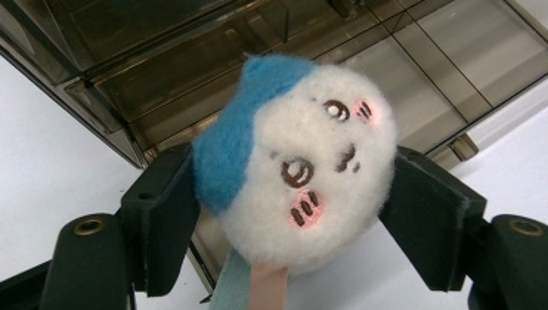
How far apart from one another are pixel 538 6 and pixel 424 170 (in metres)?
0.19

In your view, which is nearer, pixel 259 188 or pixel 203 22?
pixel 259 188

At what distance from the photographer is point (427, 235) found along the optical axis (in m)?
0.08

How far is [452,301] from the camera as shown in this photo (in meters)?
0.14

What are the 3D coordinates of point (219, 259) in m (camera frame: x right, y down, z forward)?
(-0.024, 0.046, 0.139)

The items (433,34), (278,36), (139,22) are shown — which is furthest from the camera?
(433,34)

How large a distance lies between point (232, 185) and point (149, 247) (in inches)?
0.86

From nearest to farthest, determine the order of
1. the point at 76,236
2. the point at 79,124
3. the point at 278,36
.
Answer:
the point at 76,236 < the point at 278,36 < the point at 79,124

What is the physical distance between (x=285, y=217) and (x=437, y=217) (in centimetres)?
3.5

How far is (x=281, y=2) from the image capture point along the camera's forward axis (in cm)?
11.3

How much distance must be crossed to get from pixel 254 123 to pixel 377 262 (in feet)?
0.33

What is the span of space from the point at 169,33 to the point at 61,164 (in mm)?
101

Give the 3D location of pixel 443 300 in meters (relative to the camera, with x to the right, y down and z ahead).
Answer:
(0.073, 0.062, 0.136)

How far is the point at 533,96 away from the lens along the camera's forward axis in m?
0.17

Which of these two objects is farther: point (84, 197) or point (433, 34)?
point (433, 34)

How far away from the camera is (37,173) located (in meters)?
0.15

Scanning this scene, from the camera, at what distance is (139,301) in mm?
132

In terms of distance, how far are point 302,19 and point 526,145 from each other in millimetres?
131

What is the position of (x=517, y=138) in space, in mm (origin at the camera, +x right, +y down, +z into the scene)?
(124, -9, 164)

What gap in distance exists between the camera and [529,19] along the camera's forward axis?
18.8 centimetres

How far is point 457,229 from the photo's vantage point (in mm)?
69

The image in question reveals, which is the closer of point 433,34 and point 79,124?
point 79,124

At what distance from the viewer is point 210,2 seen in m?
0.10
